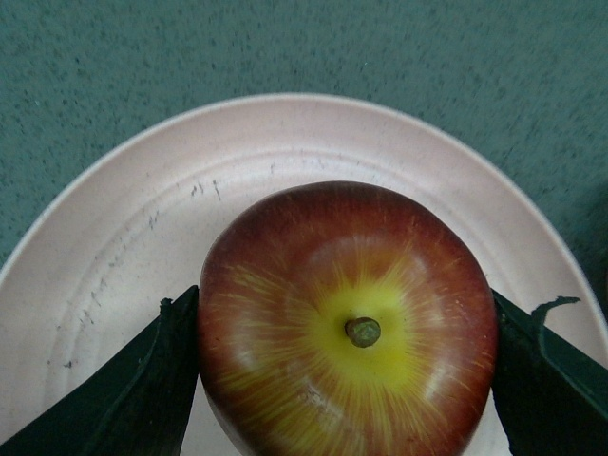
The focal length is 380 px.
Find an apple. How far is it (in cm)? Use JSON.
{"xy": [347, 317], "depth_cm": 7.7}
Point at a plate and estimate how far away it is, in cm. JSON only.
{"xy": [121, 242], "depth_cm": 15.1}
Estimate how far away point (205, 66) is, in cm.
20.2
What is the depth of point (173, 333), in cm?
7.8
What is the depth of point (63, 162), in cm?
17.8
